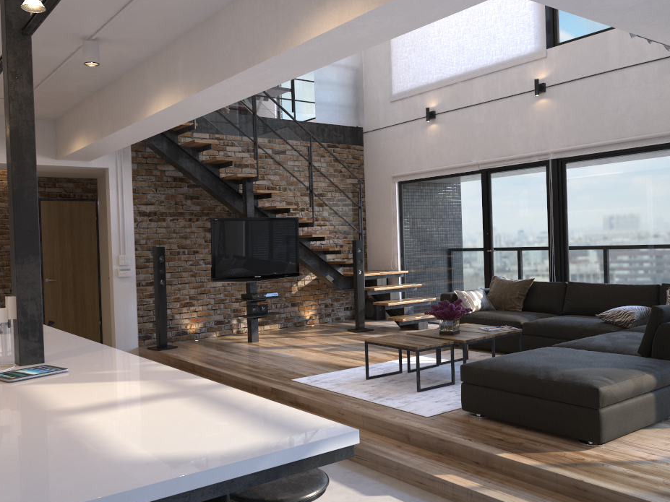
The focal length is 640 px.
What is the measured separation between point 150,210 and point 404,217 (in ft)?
11.8

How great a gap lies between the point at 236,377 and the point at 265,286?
3110mm

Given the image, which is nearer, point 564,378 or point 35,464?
point 35,464

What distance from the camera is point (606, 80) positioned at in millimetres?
6775

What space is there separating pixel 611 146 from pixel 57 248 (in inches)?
281

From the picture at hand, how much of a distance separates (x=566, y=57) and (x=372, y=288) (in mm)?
3637

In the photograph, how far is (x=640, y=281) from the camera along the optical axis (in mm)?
6646

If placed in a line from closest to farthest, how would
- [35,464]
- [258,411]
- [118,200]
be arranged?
[35,464], [258,411], [118,200]

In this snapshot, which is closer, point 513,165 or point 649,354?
point 649,354

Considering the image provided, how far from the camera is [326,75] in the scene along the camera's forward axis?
9.43 meters

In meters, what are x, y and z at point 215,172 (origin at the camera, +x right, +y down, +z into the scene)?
(-1.46, -0.95, 7.79)

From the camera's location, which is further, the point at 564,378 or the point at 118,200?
the point at 118,200

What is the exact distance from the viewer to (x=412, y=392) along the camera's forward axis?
494 centimetres

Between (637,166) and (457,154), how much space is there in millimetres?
2372

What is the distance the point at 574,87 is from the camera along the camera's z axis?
23.2 feet

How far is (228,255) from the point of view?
24.4 feet

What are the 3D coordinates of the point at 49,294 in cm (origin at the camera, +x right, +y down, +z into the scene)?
(-392, 60, 877)

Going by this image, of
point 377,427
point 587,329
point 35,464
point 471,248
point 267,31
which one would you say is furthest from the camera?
point 471,248

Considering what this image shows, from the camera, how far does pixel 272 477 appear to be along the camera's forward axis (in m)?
1.48

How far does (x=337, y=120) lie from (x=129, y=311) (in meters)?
4.12

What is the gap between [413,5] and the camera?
2.84 m

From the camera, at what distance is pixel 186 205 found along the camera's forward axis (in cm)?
813

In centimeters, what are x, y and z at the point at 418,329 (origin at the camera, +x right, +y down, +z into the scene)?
(108, 103, 838)
